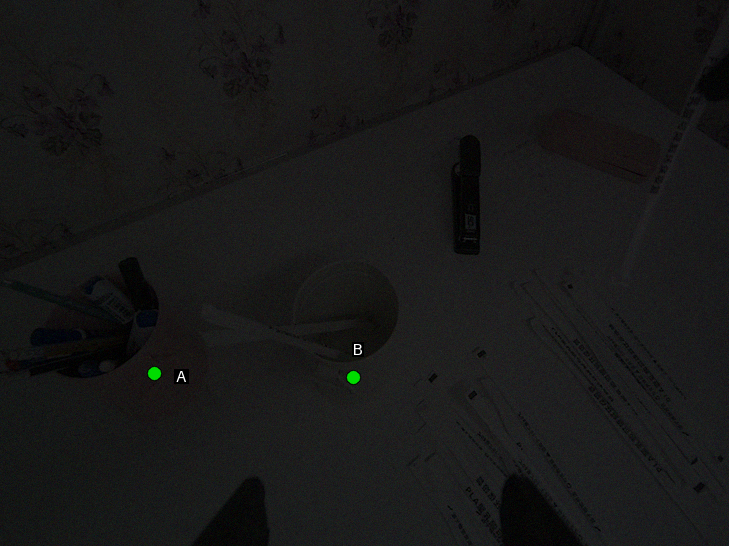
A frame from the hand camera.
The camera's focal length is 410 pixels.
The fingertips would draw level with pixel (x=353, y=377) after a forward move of 21.1 centimeters.
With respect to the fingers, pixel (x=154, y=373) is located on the left.
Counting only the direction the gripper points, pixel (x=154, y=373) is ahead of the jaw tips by 21.4 centimeters.
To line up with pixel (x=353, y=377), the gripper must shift left.
